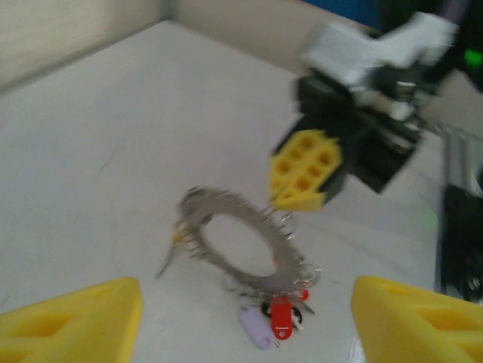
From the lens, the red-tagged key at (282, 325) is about 31 cm away.
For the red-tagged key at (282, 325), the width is 2 cm.
